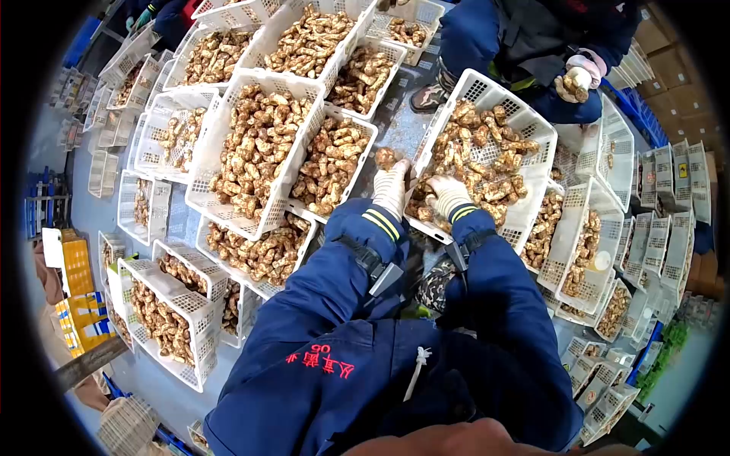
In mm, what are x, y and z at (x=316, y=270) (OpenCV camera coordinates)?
(-95, 71, 349)

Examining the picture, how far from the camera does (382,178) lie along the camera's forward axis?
0.440 metres

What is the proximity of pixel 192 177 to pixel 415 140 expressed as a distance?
2.782ft

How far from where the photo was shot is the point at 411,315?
82.7 centimetres

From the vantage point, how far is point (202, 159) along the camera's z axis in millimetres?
600

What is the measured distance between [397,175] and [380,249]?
0.457 feet

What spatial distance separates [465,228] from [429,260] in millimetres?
481

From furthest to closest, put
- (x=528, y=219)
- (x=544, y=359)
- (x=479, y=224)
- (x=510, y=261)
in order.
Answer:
(x=528, y=219), (x=479, y=224), (x=510, y=261), (x=544, y=359)

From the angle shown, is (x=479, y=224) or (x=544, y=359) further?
(x=479, y=224)

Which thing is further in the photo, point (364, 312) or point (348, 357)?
point (364, 312)

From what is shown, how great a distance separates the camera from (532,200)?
1.816 ft

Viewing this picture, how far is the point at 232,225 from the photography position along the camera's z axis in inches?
22.69

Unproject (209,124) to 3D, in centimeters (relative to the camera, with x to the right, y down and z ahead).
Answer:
(-55.5, -33.2, 56.5)

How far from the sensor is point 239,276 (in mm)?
761

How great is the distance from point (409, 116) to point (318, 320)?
850 millimetres

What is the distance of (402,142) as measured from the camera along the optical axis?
0.887m

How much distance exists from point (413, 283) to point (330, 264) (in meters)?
0.621

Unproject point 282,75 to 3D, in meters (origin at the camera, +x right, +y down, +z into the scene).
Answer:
(-0.287, -0.453, 0.553)

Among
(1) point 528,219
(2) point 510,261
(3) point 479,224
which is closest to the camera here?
(2) point 510,261

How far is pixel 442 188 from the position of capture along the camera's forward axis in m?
0.561

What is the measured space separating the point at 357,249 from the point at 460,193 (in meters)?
0.312

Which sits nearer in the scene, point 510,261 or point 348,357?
point 348,357

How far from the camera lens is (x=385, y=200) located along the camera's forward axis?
1.353 feet
